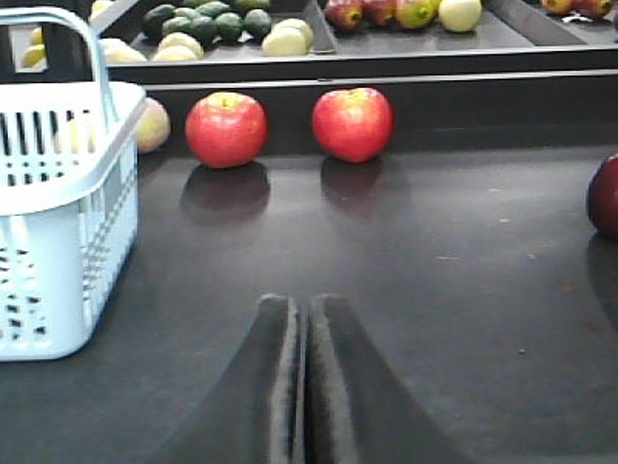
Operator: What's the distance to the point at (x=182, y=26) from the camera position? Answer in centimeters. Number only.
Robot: 148.2
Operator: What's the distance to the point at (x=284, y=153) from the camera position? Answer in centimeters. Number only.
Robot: 98.2
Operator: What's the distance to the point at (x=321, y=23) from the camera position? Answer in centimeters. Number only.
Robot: 147.0
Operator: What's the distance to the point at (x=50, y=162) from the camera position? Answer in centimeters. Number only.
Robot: 77.1
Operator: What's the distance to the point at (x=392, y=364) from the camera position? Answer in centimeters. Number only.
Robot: 57.8
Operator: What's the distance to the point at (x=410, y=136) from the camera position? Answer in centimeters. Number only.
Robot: 102.4
